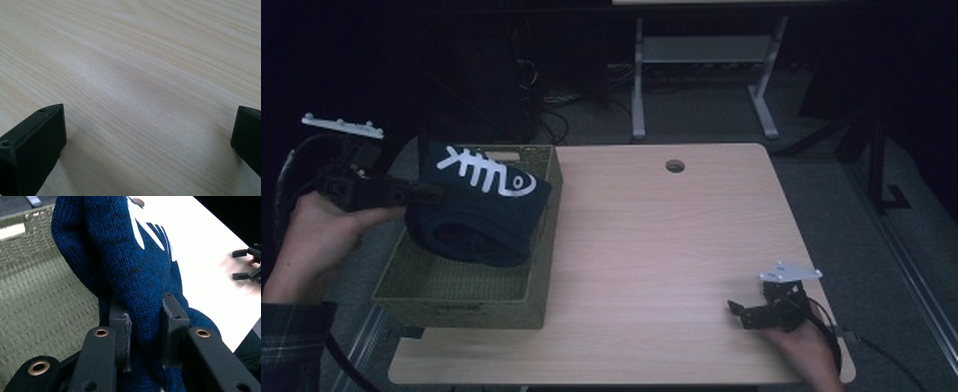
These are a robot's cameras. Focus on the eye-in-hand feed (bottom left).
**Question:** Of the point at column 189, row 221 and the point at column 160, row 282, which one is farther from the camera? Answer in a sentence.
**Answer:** Between the point at column 160, row 282 and the point at column 189, row 221, the more distant from the lens is the point at column 189, row 221.

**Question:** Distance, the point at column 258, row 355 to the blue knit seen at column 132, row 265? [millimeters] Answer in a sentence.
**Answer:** Going straight from the point at column 258, row 355 to the blue knit seen at column 132, row 265 covers 647 mm.

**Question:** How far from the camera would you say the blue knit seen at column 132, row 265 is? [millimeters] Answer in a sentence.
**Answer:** The distance from the camera to the blue knit seen at column 132, row 265 comes out to 82 mm.

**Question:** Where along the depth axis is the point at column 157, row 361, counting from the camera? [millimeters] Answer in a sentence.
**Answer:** The range from the camera to the point at column 157, row 361 is 91 mm.

